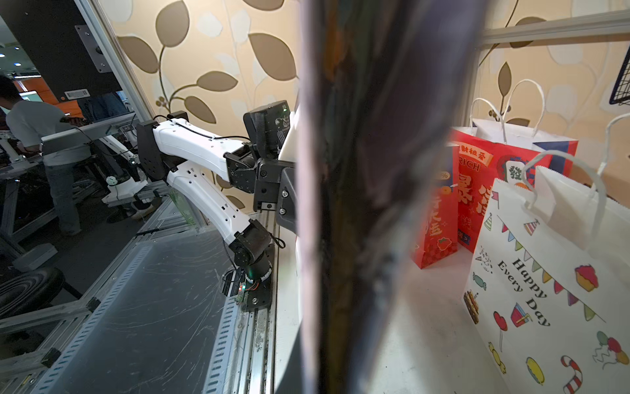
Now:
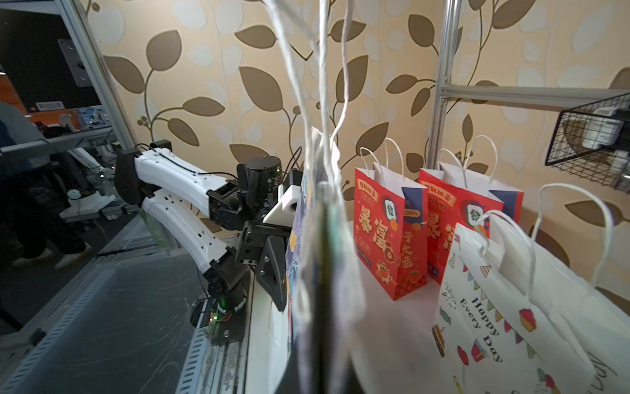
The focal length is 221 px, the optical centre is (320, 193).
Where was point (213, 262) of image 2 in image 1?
[237, 234]
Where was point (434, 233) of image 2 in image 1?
[466, 198]
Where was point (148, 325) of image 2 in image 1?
[184, 294]
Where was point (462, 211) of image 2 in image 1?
[500, 169]
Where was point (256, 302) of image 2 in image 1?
[281, 273]
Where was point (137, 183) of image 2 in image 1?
[159, 156]
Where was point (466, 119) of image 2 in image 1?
[503, 69]
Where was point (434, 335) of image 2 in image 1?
[466, 301]
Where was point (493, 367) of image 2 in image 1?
[538, 332]
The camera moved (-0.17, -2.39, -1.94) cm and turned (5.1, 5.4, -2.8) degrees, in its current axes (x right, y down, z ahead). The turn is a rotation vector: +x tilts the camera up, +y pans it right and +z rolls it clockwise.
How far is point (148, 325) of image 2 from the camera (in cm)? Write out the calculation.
In image 1: (184, 294)
Lens distortion: small, but non-square pixels can throw off triangulation
Depth ≈ 55.8 cm
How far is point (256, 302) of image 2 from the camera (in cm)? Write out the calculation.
In image 1: (281, 273)
Lens distortion: small, but non-square pixels can throw off triangulation
Depth ≈ 58.8 cm
